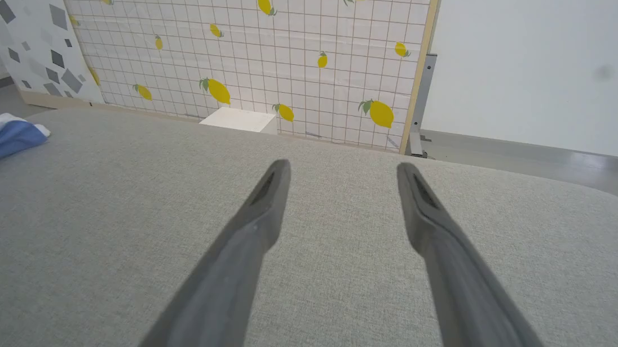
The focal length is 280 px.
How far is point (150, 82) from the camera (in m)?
1.074
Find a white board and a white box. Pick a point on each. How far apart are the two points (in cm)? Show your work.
White board: pixel (562, 46), depth ≈ 85.7 cm
White box: pixel (239, 119), depth ≈ 98.1 cm
Difference in the image plane ≈ 108.3 cm
Depth difference = 98.1 − 85.7 = 12.4 cm
Straight-line distance = √(difference in the image plane² + depth difference²) = √(108.3² + 12.4²) = 109.0 cm
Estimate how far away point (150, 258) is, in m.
0.243
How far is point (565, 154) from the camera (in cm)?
103.1
